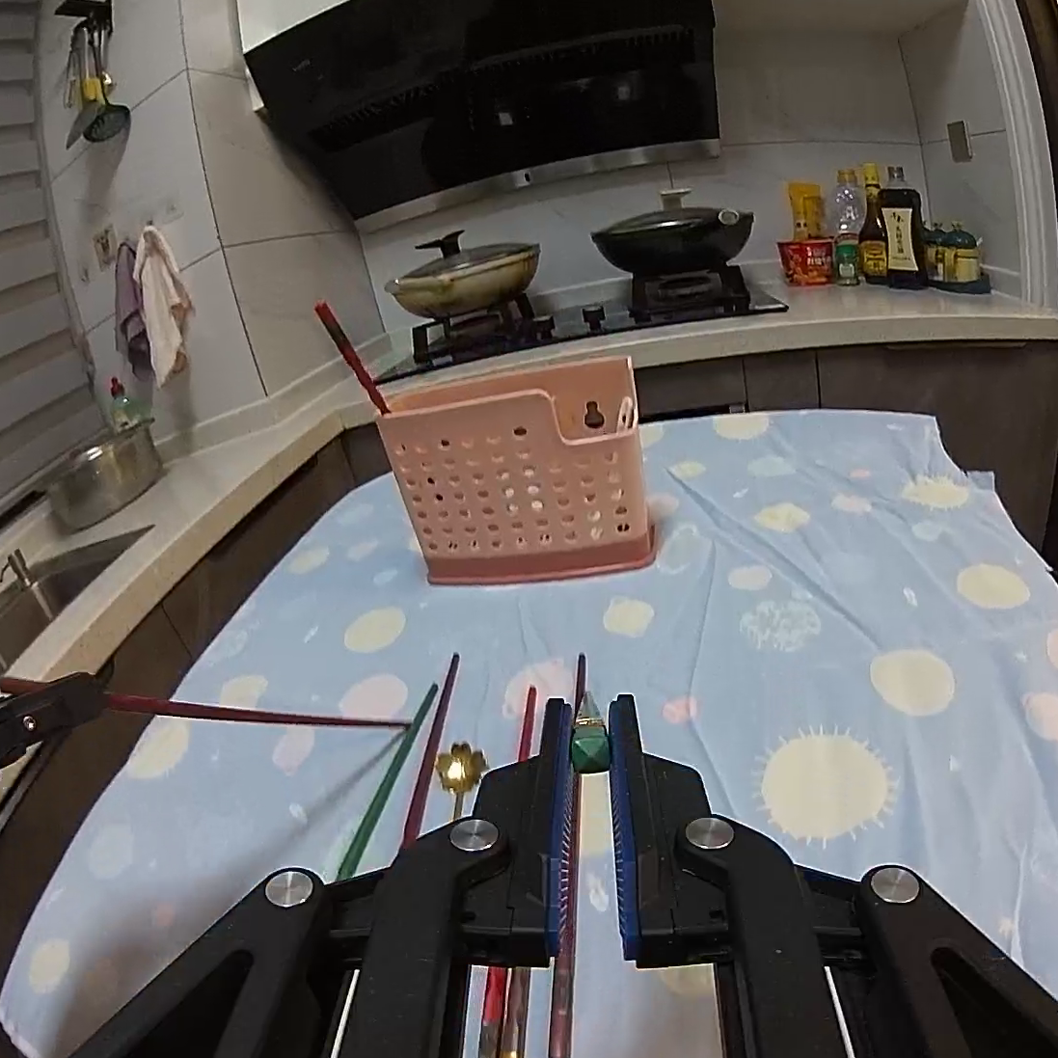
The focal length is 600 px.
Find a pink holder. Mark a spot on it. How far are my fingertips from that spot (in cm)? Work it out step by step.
Where the fingertips would meet: at (597, 736), depth ≈ 12.9 cm
Pink holder: at (517, 474), depth ≈ 40.9 cm
Forward = object depth - fingertip depth = 40.9 - 12.9 = 28.0 cm
Right of the fingertips ≈ -5.3 cm
Down from the fingertips ≈ -10.4 cm
Total distance = sqrt(forward^2 + right^2 + down^2) = sqrt(28.0^2 + (-5.3)^2 + (-10.4)^2) = 30.3 cm
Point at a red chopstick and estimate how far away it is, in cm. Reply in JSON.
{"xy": [490, 1021], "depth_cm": 18.2}
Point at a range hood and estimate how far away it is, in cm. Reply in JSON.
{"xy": [388, 129], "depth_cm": 98.5}
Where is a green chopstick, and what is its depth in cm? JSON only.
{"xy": [388, 782], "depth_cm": 30.3}
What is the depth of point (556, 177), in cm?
115.4
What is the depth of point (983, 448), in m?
0.893
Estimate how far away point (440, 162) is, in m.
1.089
